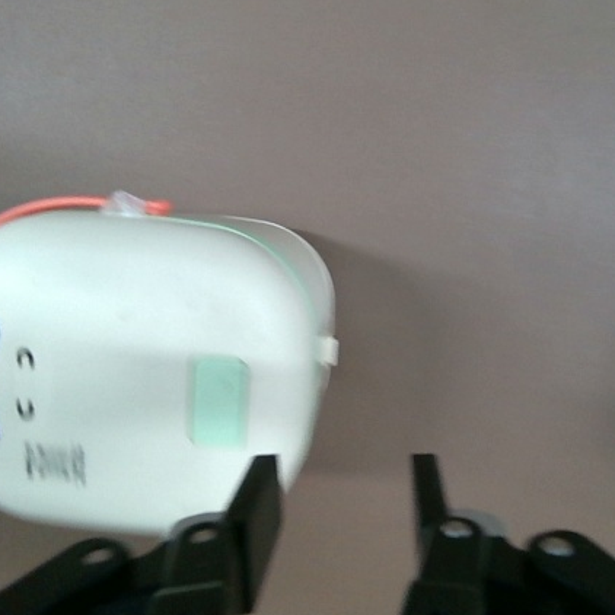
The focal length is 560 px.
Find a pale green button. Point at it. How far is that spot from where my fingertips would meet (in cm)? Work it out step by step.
Where the fingertips would meet: at (350, 469), depth ≈ 15.5 cm
Pale green button: at (222, 376), depth ≈ 26.2 cm
Forward = object depth - fingertip depth = 26.2 - 15.5 = 10.7 cm
Right of the fingertips ≈ -6.6 cm
Down from the fingertips ≈ -0.6 cm
Total distance = √(forward² + right² + down²) = √(10.7² + (-6.6)² + (-0.6)²) = 12.6 cm
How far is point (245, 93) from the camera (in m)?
0.42
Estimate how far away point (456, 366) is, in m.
0.44
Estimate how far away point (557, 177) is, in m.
0.42
